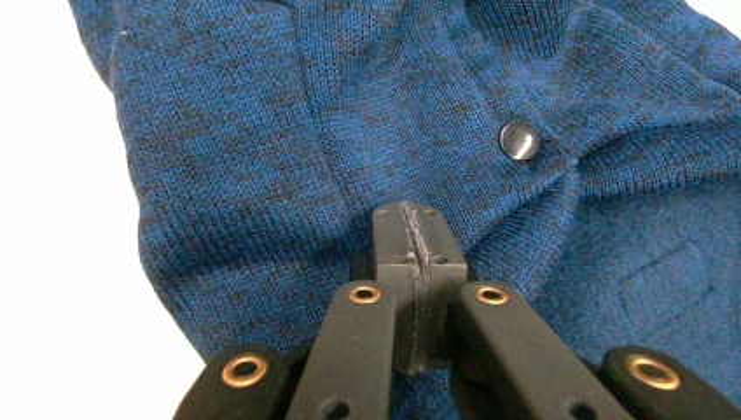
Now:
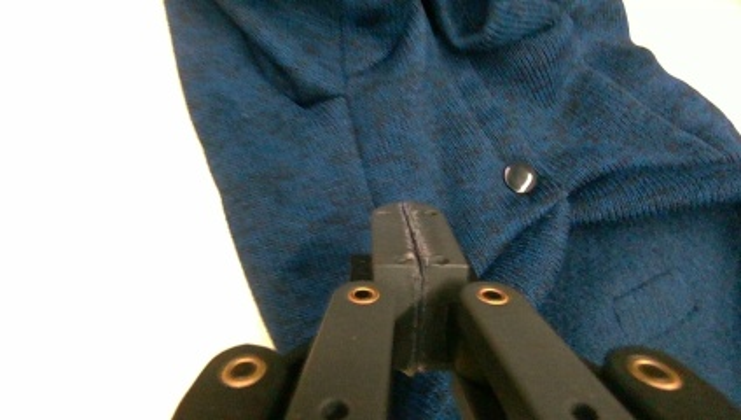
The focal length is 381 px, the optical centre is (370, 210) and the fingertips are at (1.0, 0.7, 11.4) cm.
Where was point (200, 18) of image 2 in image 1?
out of view
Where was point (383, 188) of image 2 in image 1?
[340, 145]
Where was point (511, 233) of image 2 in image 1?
[503, 209]
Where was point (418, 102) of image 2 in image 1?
[393, 38]
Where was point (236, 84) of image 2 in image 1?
out of view
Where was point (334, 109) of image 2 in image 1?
[273, 22]
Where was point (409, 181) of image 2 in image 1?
[373, 137]
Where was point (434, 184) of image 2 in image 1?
[405, 143]
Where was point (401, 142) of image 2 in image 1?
[364, 86]
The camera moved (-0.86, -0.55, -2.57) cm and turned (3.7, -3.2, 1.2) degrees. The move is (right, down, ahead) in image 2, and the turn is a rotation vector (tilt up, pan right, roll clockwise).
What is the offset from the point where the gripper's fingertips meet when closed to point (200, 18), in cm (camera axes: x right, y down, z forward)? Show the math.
In image 1: out of view, so can't triangulate
Depth by eye ≈ 16.3 cm
Right of the camera ≈ -7.4 cm
Down from the camera ≈ -8.3 cm
From the fingertips = (right, down, depth) - fingertips = (-7.4, -8.3, 16.3) - (1.0, 0.7, 11.4) = (-8.4, -9.0, 4.9) cm
Between the fingers? no
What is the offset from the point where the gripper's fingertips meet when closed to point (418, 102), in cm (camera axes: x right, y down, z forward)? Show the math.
In image 1: (393, 38)
Lens distortion: small
With the camera's turn undone = (393, 38) rotated by (-3.7, 3.2, -1.2) degrees = (410, 65)
Parallax in y = 65 - 102 = -37 px
Pixels from centre = 65 - 210 = -145 px
Depth = (focal length * move down - pixels from centre * move ahead) / parallax = (381 * (-0.55) - (-145) * (-2.57)) / (-37) = (-209.55 - 372.65) / (-37) = -582.2 / (-37) = 15.7 cm
Right of the camera = (x - centre x) * depth / focal length = (418 - 370) * 15.7 / 381 = 2.0 cm
Down from the camera = (y - centre y) * depth / focal length = (102 - 210) * 15.7 / 381 = -4.5 cm
From the fingertips = (right, down, depth) - fingertips = (2.0, -4.5, 15.7) - (1.0, 0.7, 11.4) = (1.0, -5.2, 4.3) cm
Between the fingers? no
